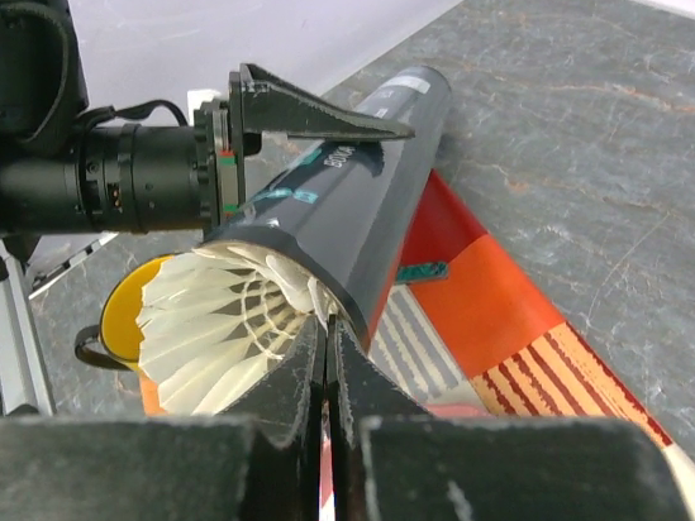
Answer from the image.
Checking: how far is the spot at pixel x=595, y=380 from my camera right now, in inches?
It's roughly 12.4 in from the lens.
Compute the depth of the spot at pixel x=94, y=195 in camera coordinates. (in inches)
Roughly 9.3 in from the viewpoint.
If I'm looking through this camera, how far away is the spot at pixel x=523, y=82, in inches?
Maybe 19.8 in.
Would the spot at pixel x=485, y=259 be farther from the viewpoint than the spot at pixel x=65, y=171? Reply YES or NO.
YES.
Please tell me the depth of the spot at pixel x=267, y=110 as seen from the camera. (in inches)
Estimated at 8.5 in.
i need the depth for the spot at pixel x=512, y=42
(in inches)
Somewhere near 21.4 in.
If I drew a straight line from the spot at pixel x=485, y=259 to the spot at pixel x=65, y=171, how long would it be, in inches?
They're about 11.5 in apart.
